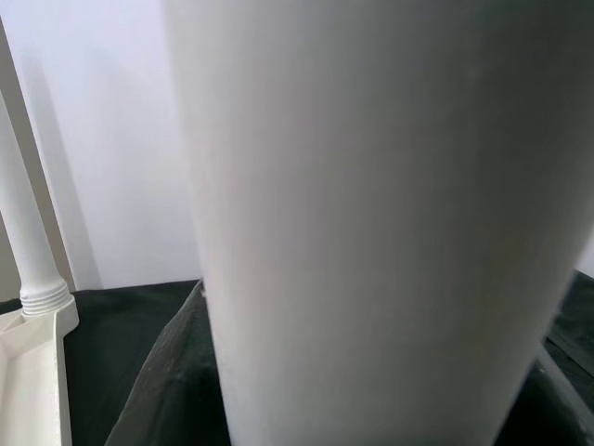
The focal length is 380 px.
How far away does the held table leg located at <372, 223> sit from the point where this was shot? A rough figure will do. 5 centimetres.
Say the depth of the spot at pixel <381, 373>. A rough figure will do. 6 centimetres.
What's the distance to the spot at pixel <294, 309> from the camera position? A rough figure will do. 6 centimetres.
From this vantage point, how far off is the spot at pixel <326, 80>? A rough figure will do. 5 centimetres.
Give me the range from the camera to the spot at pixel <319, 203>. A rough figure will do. 5 centimetres.
